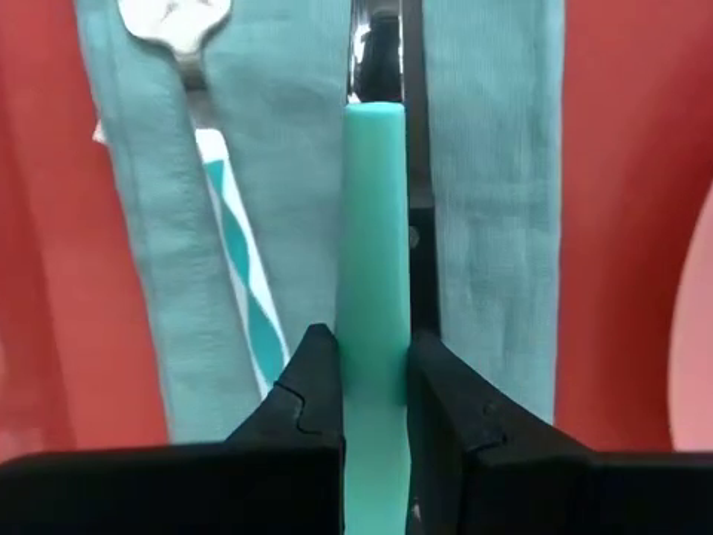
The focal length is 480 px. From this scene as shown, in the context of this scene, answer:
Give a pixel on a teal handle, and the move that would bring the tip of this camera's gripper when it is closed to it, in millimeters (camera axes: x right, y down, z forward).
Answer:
(375,268), offset (-3, -20, -14)

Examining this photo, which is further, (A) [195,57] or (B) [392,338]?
(A) [195,57]

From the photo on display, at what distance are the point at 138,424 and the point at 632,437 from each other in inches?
6.48

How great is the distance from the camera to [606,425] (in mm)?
161

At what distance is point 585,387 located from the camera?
0.522 ft

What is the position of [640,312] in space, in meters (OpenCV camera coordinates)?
(0.089, 0.014, 0.152)

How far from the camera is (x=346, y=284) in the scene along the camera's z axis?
97 millimetres

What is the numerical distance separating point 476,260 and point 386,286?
0.058m

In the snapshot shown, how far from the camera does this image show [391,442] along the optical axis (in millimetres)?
102

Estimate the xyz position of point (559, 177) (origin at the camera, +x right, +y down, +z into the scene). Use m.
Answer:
(0.058, -0.026, 0.140)

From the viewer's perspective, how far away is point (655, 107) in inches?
5.46

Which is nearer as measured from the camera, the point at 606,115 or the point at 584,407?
the point at 606,115

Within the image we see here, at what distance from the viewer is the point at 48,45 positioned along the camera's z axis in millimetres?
131

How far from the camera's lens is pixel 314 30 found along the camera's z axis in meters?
0.128

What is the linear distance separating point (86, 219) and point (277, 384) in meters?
0.101

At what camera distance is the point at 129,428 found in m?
0.161

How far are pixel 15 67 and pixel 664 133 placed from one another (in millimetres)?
185

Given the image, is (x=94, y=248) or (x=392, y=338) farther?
(x=94, y=248)
